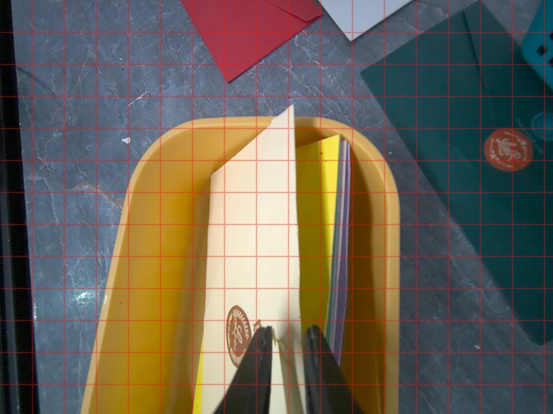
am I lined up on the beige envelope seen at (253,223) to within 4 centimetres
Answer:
yep
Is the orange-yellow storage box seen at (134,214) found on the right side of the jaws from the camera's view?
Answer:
nope
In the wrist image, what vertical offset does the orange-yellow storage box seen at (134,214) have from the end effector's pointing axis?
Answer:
1.4 centimetres up
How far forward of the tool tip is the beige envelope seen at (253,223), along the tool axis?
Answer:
6.1 centimetres
